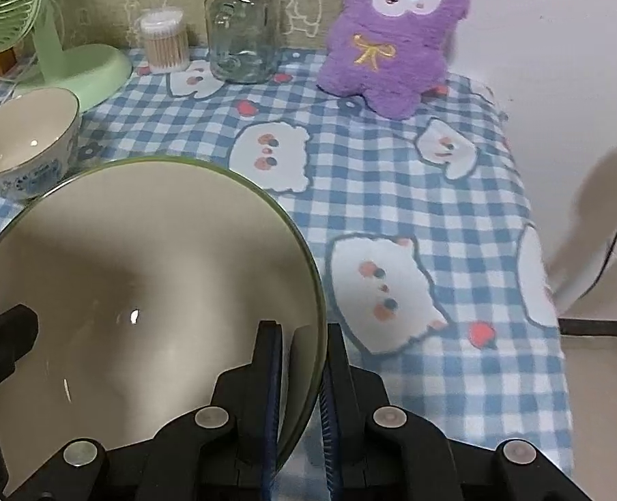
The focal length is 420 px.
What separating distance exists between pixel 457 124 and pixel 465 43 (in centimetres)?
13.7

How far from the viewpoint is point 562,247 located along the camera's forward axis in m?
0.759

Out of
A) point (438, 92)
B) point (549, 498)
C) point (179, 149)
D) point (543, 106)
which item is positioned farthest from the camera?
point (543, 106)

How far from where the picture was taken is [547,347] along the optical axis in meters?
0.277

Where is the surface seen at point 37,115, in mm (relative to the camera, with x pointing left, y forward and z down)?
(266, 336, -130)

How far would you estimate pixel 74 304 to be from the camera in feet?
0.495

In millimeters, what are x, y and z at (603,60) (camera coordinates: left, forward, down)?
(-421, 440, -260)

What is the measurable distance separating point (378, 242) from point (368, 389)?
24.3 cm

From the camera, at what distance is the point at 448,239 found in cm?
33.6

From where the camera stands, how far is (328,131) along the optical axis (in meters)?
0.405

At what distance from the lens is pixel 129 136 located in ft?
1.286

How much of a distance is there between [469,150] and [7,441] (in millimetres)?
416

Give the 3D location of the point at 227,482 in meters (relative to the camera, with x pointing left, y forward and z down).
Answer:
(0.014, 0.067, 0.042)

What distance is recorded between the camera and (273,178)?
364 millimetres

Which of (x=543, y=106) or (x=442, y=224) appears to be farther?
(x=543, y=106)

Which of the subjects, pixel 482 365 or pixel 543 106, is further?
pixel 543 106

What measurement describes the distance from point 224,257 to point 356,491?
0.102m

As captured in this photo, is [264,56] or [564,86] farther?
[564,86]

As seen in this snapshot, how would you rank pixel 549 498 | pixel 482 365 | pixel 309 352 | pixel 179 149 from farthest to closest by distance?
pixel 179 149 > pixel 482 365 > pixel 309 352 > pixel 549 498

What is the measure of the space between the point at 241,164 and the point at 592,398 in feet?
3.858

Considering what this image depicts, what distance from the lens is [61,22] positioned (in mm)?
395

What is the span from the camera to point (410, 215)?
349 millimetres

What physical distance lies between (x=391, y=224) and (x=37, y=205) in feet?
0.879
